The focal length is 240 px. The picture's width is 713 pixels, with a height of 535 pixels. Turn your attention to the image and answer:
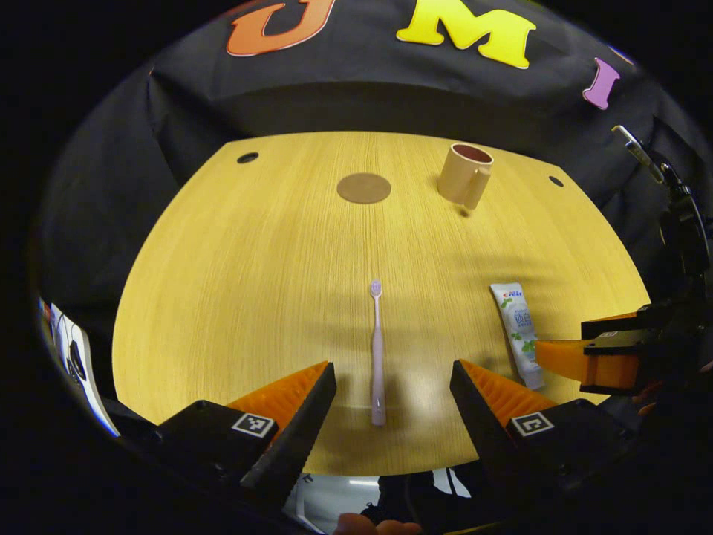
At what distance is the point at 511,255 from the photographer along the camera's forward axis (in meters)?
0.27

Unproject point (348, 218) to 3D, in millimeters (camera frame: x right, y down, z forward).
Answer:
(-12, -77, 317)

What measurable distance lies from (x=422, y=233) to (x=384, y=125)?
0.40 metres

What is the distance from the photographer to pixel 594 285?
0.762ft

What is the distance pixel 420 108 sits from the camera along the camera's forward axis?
430 millimetres

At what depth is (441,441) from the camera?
14.7cm

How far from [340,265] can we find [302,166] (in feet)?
0.90

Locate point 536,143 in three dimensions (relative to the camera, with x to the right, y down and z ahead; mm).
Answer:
(505, -431, 446)

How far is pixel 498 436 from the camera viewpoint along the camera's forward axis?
0.06 meters

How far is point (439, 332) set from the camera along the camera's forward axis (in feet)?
0.71

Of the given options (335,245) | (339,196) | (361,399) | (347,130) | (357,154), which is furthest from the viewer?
(347,130)

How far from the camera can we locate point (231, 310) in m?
0.23

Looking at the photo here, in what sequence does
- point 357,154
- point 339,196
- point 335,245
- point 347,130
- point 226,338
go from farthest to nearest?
point 347,130 > point 357,154 > point 339,196 > point 335,245 > point 226,338

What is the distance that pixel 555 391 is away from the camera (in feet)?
0.50

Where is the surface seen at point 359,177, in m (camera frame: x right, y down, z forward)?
(0.001, -0.177, 0.381)

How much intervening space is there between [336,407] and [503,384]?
145 millimetres

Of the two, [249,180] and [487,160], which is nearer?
[487,160]

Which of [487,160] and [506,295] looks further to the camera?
[487,160]

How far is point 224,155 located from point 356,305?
1.815 feet

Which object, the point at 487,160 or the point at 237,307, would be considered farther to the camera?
the point at 487,160

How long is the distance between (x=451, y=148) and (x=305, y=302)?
1.035ft

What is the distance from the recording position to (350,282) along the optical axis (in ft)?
0.83

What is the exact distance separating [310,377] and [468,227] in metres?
0.30
